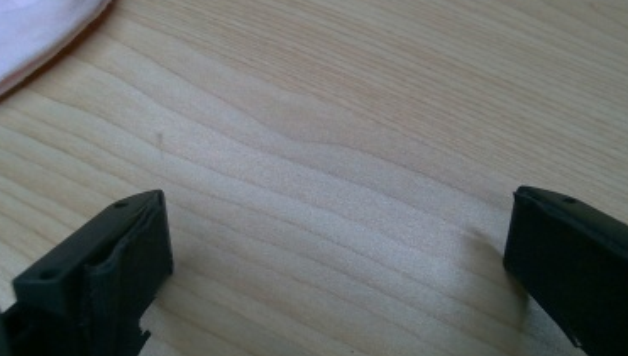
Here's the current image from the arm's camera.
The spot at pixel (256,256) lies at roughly 9.9 cm from the camera.
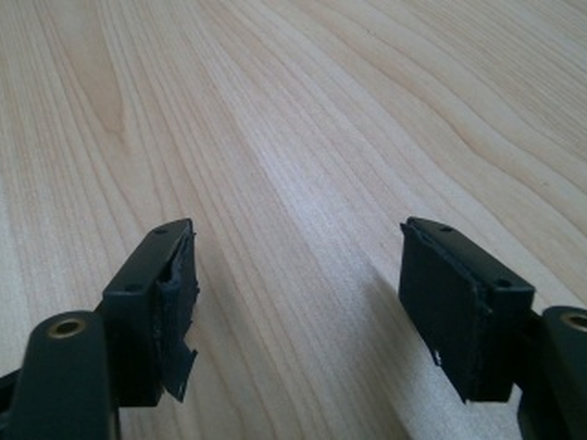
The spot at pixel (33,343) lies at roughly 5.5 cm from the camera.
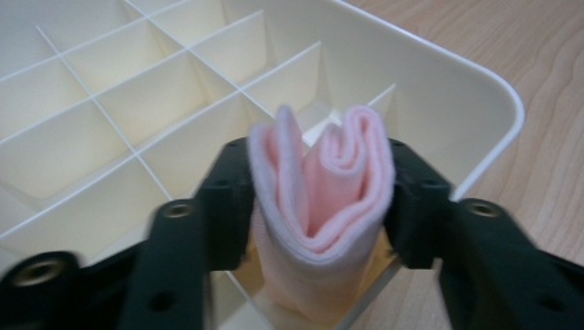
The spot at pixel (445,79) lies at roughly 13.9 cm from the camera.
